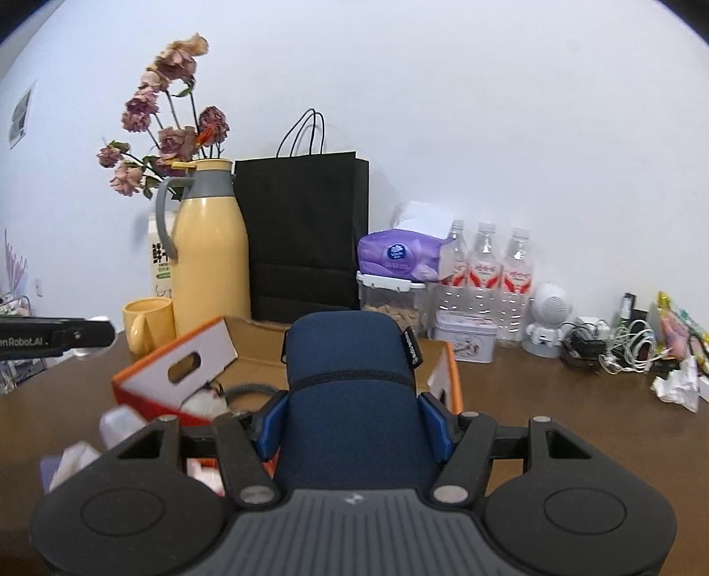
camera range to the worktop located at column 576, row 399 = 39.8 cm
the blue pouch located at column 350, row 377 depth from viewpoint = 12.6 cm
the box located at column 177, row 368 depth estimate = 37.4 cm
pixel column 420, row 231 depth estimate = 52.1 cm
camera depth of pixel column 216, row 306 = 48.5 cm
range offset pixel column 121, row 179 behind pixel column 555, row 450 = 39.3 cm
camera depth of pixel column 262, row 52 = 55.3 cm
depth of pixel column 209, row 229 = 45.2 cm
